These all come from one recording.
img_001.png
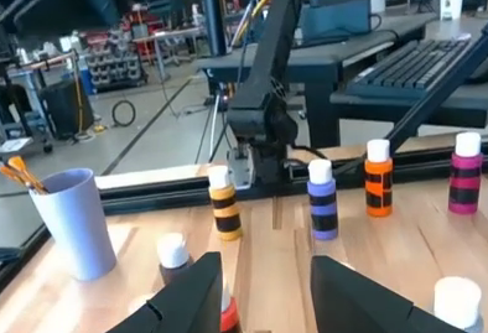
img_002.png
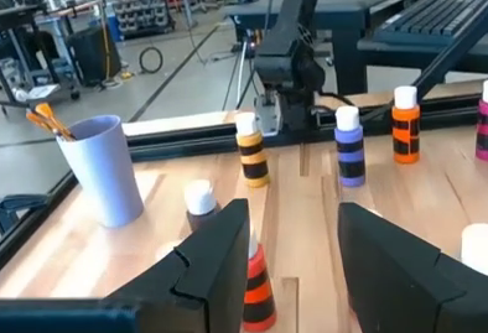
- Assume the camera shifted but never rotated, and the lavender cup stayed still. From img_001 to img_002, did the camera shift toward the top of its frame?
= no
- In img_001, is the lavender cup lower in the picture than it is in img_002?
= yes
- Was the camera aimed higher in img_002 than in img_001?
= no
